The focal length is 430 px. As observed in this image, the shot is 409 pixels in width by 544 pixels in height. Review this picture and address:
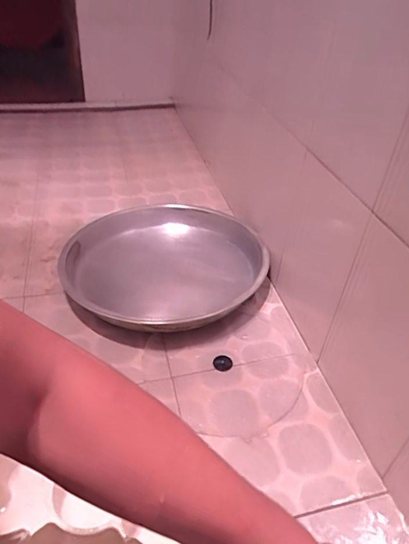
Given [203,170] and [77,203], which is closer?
[77,203]

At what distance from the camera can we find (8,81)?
1440 mm

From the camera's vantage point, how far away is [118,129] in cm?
147.2

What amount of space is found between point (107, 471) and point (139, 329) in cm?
46.4

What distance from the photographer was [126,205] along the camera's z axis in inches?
43.68

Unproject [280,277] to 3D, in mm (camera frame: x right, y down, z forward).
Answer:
(159, 11, 886)

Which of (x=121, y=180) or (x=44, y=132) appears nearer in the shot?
(x=121, y=180)

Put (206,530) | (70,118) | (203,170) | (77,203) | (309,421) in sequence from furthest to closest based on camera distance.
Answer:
(70,118) > (203,170) > (77,203) > (309,421) > (206,530)

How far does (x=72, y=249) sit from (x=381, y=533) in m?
0.70

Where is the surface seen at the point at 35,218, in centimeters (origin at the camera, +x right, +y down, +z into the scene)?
(-40.3, -12.7, 101.8)

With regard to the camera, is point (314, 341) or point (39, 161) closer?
point (314, 341)

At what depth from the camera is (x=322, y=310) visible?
2.661 feet

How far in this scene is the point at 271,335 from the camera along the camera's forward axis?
2.535 ft

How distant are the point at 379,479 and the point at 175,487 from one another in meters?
0.40

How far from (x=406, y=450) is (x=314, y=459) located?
12.1cm

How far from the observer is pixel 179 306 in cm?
84.0

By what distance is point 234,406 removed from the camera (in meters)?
0.65

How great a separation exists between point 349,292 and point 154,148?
888 mm

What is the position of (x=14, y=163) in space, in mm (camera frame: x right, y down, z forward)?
(-553, -317, 1243)

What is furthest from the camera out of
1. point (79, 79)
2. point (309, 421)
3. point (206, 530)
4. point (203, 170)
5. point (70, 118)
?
point (79, 79)

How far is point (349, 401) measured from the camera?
84.1 centimetres

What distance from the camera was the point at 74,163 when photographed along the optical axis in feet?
4.14

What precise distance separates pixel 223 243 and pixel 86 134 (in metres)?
0.70
